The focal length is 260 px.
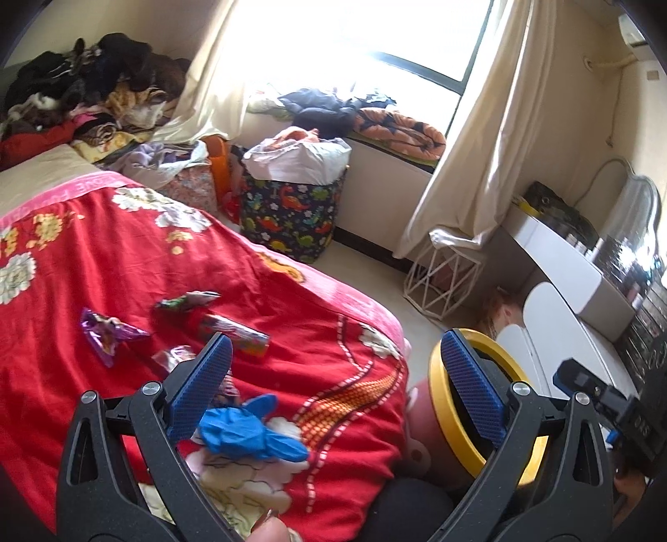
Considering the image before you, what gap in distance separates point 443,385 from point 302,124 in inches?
59.11

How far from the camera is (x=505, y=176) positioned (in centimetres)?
99.5

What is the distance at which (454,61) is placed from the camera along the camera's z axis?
4.768 feet

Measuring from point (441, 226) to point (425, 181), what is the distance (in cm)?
28.2

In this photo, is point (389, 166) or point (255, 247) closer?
point (255, 247)

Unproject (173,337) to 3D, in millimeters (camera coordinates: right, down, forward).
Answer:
(-168, 76, 226)

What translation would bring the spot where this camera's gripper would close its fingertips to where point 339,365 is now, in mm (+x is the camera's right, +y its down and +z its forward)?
(8, 84, 159)

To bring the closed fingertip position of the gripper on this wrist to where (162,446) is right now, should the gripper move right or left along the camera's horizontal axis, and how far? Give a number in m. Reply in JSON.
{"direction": "left", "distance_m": 0.043}

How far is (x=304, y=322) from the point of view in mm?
329

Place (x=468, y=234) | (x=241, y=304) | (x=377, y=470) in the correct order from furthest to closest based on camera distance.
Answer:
(x=468, y=234) > (x=241, y=304) > (x=377, y=470)

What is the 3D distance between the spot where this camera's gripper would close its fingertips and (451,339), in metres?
0.060

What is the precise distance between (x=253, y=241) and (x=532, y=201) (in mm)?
1597

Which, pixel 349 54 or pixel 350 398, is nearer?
pixel 350 398

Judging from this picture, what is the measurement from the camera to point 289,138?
1.110 m

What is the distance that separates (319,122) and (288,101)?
0.356 m

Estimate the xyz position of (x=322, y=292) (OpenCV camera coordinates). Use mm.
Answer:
(-17, 42, 393)

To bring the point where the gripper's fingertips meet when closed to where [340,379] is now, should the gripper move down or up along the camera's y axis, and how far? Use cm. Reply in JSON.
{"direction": "down", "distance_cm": 9.0}

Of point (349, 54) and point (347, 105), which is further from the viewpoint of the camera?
point (349, 54)

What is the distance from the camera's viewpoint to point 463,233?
48.87 inches

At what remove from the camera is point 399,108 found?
1.347 metres

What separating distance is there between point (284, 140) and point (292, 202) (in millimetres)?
306

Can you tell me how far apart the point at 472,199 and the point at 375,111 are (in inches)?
29.49

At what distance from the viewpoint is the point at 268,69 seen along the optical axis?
1.565m

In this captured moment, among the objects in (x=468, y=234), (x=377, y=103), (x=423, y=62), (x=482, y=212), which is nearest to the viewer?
(x=482, y=212)

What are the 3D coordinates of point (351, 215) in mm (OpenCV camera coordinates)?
(114, -310, 1570)

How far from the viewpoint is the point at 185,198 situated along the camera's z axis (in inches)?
45.19

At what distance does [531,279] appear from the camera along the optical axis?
4.102 feet
